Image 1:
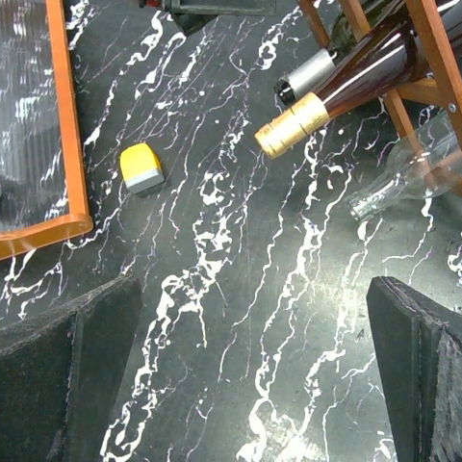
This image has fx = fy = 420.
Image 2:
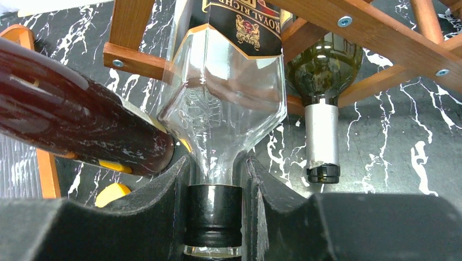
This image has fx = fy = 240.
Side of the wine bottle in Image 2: left.
